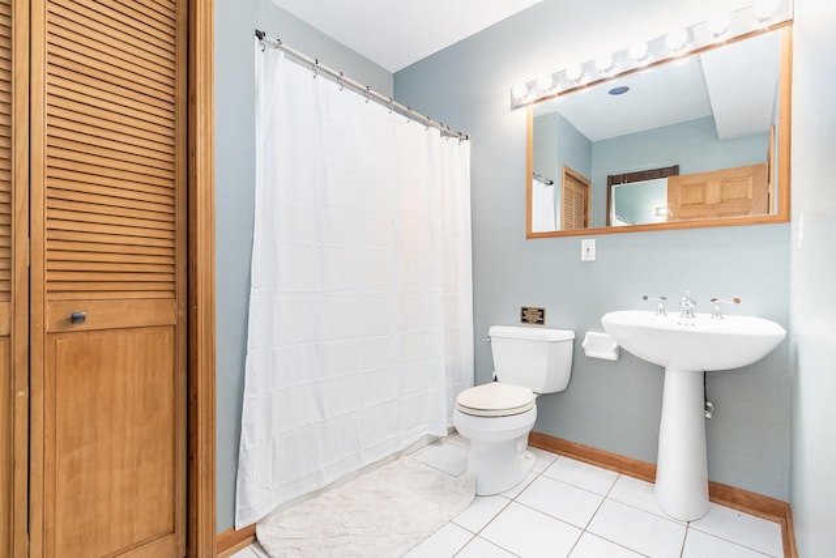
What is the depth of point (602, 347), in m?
1.950
